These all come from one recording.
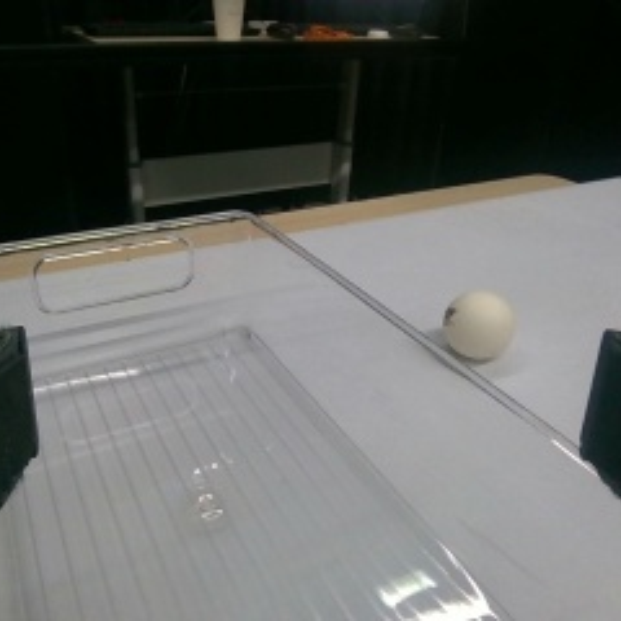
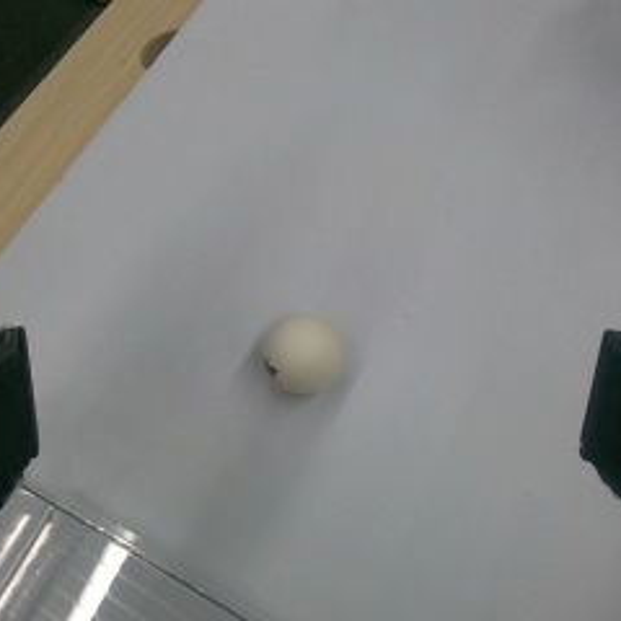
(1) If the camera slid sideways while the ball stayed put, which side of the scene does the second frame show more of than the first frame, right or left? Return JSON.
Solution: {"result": "right"}
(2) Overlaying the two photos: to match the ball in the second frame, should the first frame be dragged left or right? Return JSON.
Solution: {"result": "left"}
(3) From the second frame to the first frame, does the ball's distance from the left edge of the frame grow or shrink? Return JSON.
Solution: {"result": "grow"}
